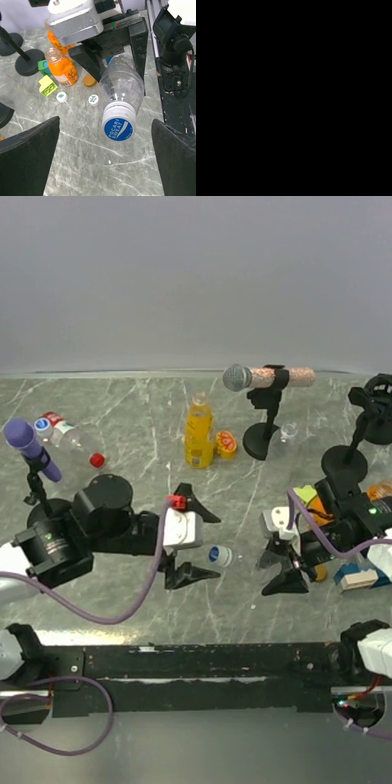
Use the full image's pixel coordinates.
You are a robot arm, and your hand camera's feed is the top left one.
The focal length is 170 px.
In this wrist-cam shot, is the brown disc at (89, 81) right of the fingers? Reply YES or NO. NO
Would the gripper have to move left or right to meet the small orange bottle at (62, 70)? Left
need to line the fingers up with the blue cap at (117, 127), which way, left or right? Right
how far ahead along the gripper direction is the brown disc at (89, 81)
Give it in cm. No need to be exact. 27 centimetres
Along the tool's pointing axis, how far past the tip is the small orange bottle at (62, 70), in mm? 262 millimetres
